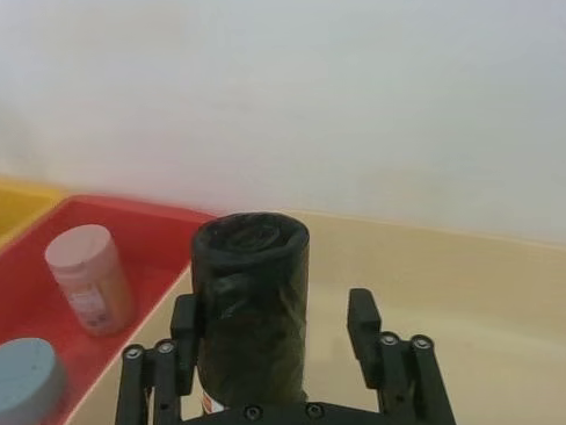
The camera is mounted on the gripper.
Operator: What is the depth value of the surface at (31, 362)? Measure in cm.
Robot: Around 24.7 cm.
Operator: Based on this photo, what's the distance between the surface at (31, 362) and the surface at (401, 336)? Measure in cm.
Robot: Looks like 24.8 cm.
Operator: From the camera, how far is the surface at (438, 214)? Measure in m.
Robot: About 0.319 m.
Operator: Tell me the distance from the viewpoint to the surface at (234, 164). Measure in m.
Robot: Around 0.368 m.
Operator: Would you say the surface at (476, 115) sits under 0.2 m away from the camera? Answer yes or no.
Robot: no
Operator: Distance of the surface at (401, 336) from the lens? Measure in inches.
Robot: It's 13.5 in away.
